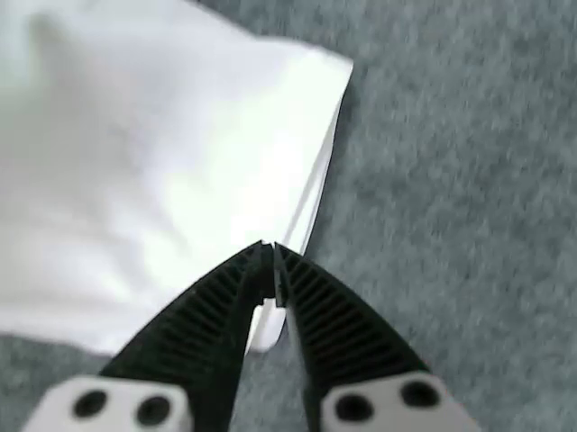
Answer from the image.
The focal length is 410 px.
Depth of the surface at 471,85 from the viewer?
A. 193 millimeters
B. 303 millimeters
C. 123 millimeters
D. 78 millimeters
A
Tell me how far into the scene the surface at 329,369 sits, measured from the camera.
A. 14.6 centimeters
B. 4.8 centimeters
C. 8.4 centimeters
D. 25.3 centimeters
C
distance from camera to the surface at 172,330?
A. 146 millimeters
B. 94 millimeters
B
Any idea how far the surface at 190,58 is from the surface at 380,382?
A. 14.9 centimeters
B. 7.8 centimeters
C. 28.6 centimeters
A
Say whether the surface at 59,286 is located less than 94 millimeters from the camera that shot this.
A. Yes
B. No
B
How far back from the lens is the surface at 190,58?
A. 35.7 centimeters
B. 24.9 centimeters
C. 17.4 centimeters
C
